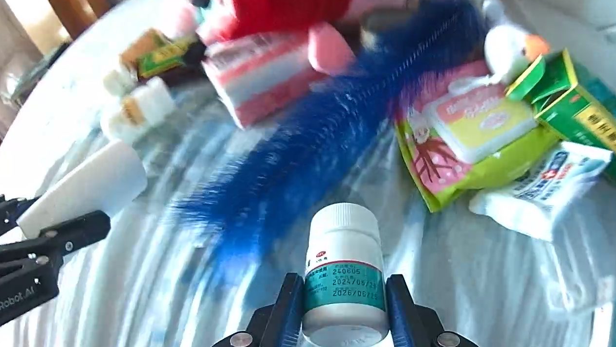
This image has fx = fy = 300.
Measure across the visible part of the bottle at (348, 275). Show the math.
True size ≈ 2.9 cm
Endpoints: (305, 279), (382, 272)
Size in pixels = √((382 − 305)² + (279 − 272)²) = 77 px
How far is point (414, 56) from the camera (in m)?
0.21
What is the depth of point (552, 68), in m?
0.18
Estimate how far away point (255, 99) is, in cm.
23.4
